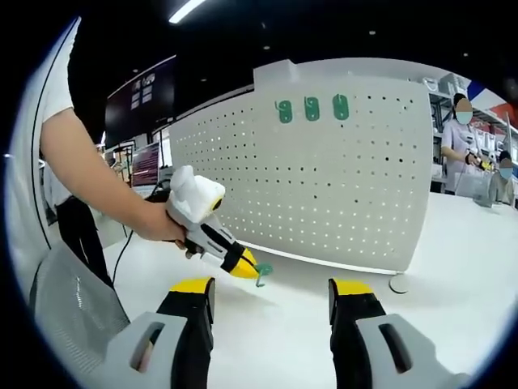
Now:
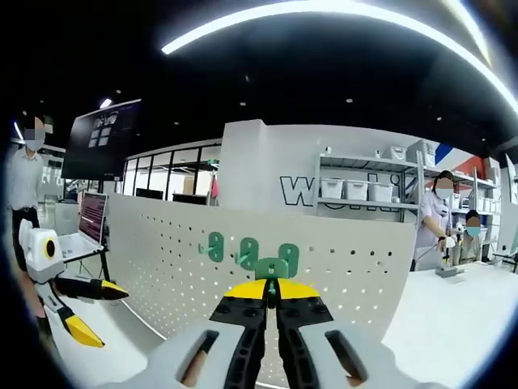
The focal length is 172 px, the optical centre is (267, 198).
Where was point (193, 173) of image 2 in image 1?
hidden
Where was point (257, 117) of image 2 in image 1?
[284, 57]
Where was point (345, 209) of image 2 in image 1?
hidden
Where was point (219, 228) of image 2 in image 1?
[286, 97]
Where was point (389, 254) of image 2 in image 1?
[410, 101]
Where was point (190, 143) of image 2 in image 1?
[225, 94]
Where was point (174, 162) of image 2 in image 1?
hidden
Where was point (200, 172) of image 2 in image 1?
hidden
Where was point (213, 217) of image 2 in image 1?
[280, 92]
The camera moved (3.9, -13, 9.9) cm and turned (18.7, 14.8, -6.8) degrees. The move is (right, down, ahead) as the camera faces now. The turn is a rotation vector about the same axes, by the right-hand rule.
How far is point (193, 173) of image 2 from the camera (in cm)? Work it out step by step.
In image 1: hidden, so can't triangulate
Estimated depth ≈ 403.0 cm
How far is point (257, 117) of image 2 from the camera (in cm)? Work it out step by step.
In image 1: (284, 57)
Lens distortion: too large to triangulate
Estimated depth ≈ 280.1 cm
